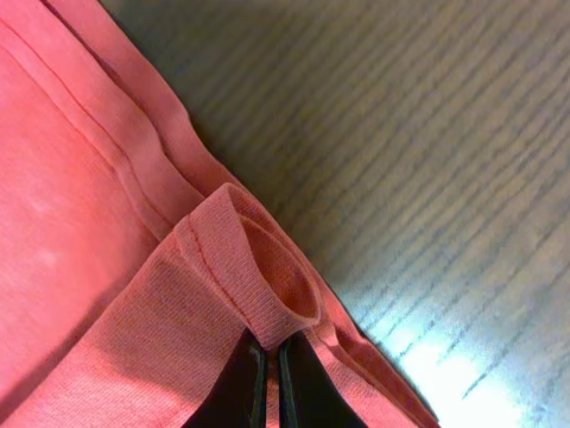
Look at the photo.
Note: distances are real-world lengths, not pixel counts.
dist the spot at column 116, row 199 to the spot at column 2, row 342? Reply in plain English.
Around 2.5 inches, point to point.
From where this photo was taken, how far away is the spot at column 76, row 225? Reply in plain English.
Approximately 4.7 inches.
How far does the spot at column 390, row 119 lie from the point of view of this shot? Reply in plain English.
About 4.5 inches from the camera.
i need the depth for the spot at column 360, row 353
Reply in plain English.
Estimated at 4.7 inches.
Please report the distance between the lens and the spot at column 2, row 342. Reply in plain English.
I'd say 4.8 inches.
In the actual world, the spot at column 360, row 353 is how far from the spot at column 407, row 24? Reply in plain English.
approx 3.9 inches
